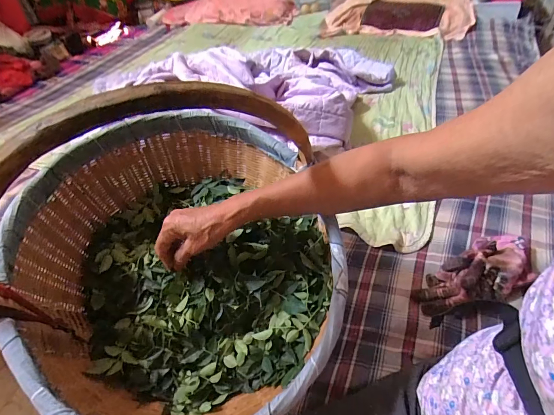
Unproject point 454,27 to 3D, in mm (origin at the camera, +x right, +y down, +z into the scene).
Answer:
(737, -745, 1420)

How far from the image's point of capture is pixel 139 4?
5.641 ft

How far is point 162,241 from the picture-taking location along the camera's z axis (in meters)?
0.444

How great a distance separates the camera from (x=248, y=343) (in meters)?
0.464

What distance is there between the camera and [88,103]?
278 mm

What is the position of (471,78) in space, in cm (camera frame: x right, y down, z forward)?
(66.2, -43.4, 115.5)

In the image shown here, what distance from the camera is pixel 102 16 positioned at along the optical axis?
171.8 centimetres

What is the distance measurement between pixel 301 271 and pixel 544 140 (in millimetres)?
320

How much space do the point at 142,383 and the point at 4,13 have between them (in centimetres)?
177.4

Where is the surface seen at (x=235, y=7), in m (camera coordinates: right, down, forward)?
(-0.205, -0.991, 1.694)

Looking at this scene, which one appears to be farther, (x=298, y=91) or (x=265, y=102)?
(x=298, y=91)

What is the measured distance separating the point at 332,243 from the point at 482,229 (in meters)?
0.411

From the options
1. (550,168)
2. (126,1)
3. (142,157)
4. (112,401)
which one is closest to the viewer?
(550,168)

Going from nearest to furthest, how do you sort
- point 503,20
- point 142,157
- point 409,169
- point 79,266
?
point 409,169, point 79,266, point 142,157, point 503,20

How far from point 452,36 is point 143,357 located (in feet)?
5.196

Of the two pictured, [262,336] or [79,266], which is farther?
[79,266]

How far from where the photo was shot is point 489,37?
4.366ft

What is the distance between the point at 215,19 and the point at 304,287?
1696 millimetres

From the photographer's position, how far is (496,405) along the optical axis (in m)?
0.289

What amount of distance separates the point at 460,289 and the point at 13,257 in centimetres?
64.6

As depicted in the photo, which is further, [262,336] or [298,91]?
[298,91]

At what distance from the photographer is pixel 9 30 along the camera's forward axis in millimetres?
1407

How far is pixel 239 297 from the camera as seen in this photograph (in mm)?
473
